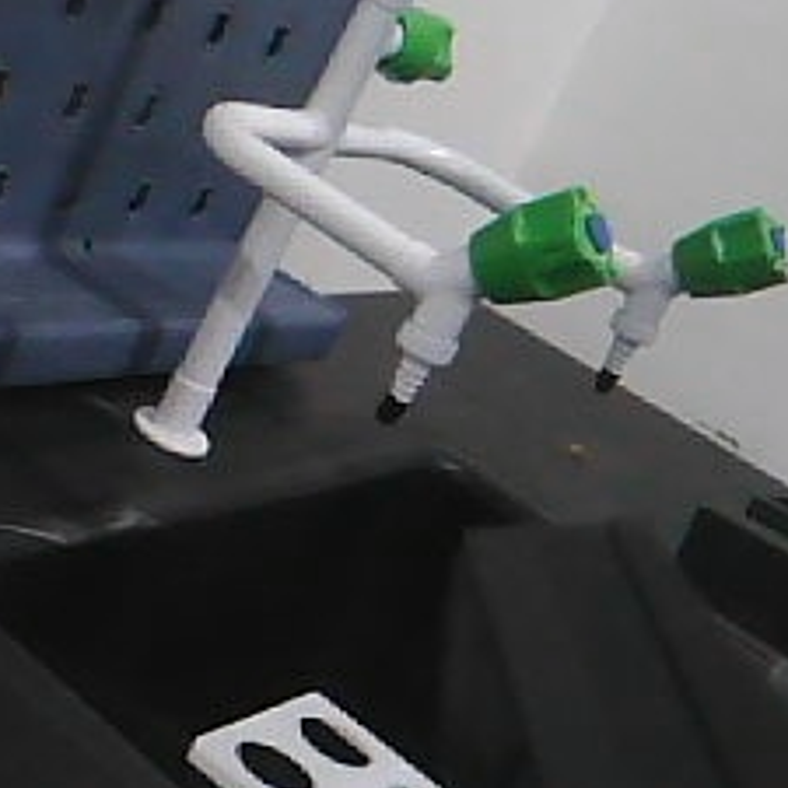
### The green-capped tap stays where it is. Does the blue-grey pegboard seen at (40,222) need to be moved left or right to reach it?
right

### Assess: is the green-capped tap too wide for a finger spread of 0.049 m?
no

